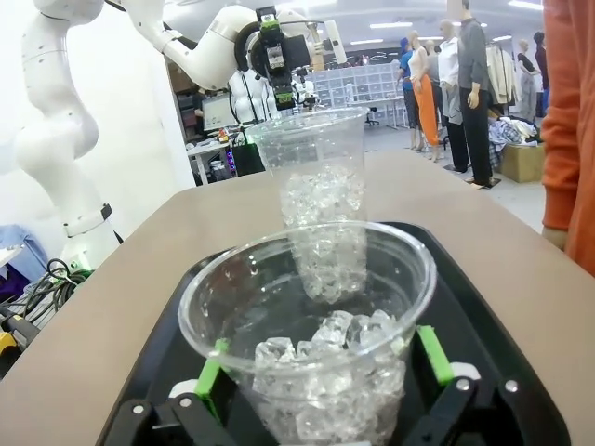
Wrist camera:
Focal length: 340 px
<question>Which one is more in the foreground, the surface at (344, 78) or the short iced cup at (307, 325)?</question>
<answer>The short iced cup at (307, 325)</answer>
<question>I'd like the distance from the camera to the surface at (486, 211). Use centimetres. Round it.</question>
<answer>33 cm</answer>
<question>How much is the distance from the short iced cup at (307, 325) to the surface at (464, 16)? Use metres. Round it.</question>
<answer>3.12 m</answer>
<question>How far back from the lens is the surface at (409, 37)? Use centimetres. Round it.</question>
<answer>347 cm</answer>
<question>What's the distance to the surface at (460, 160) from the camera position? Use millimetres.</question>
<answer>3197 mm</answer>
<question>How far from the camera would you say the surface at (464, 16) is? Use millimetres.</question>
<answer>2173 mm</answer>
